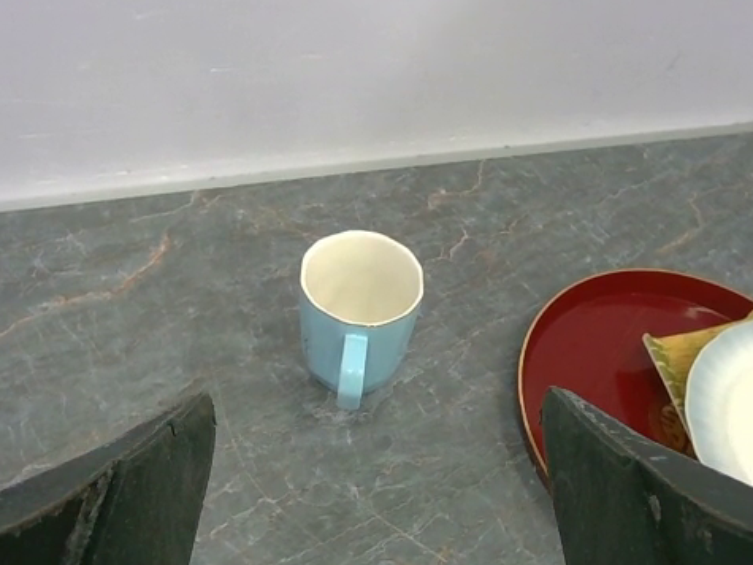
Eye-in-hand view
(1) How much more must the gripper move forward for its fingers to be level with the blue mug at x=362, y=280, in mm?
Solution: 237 mm
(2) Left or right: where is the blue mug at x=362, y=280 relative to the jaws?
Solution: left
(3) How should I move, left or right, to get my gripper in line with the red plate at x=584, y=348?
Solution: right
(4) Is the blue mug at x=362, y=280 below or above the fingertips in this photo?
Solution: above
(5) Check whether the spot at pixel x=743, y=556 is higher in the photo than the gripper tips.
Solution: no
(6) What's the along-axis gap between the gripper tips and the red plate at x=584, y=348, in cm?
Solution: 25.0 cm
